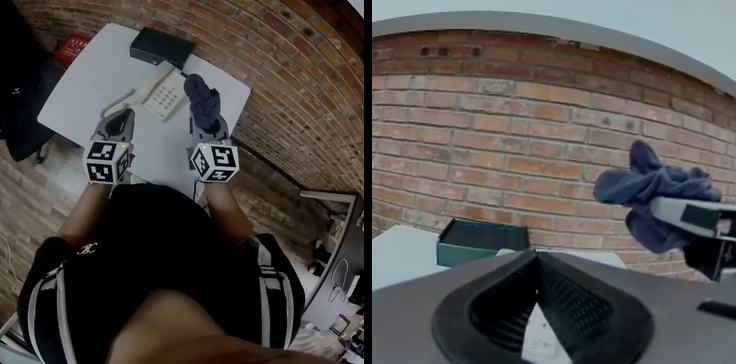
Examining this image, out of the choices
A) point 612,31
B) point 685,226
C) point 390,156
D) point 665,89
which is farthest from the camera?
point 665,89

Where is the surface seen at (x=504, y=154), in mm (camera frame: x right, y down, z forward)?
(-152, -84, 549)

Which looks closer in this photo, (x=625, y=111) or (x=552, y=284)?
(x=552, y=284)

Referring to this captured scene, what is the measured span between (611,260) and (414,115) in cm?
83.8

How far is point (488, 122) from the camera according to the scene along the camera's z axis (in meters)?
0.523

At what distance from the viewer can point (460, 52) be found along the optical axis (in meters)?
0.464

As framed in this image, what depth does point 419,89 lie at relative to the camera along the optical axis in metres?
0.472

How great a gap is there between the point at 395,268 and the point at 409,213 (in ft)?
0.822

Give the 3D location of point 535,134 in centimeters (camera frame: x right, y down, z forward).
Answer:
(-5.7, -14.8, 54.7)

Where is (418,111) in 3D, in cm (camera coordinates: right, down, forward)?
(-45.4, -23.0, 48.5)

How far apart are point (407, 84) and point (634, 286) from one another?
76.4cm

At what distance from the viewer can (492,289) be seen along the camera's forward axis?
7.0cm

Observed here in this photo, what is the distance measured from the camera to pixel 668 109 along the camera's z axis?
0.584 meters

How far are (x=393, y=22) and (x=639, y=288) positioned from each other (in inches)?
30.83

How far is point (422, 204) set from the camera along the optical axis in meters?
0.546

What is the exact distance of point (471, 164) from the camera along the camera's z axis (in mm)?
541

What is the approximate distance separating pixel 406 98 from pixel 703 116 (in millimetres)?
1131

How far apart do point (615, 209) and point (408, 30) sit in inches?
37.48

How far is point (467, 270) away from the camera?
0.080 m

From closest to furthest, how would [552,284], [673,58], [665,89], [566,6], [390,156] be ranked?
[552,284]
[566,6]
[673,58]
[390,156]
[665,89]

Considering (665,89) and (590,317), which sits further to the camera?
(665,89)

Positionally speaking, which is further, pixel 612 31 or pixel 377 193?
pixel 377 193

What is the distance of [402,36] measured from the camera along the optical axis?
16.28 inches
